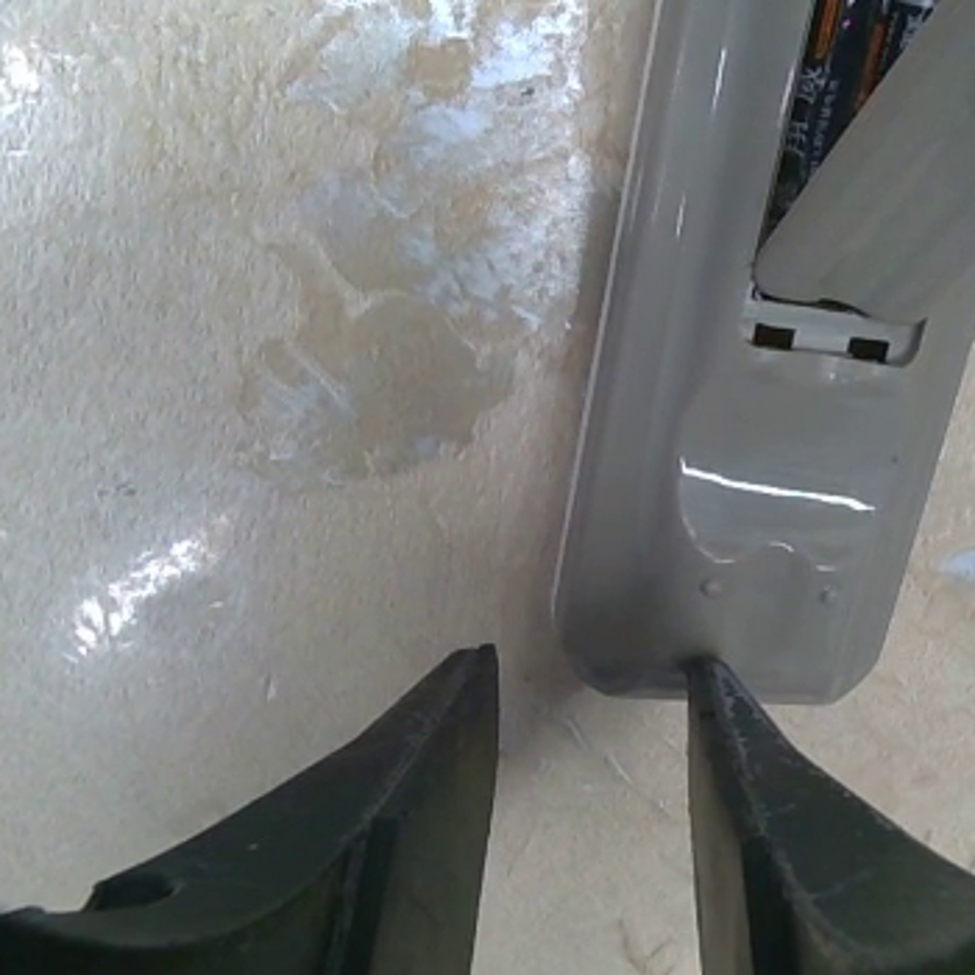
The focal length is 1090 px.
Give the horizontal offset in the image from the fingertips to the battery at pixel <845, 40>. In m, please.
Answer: 0.030 meters right
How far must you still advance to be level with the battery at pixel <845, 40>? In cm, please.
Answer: Approximately 3.6 centimeters
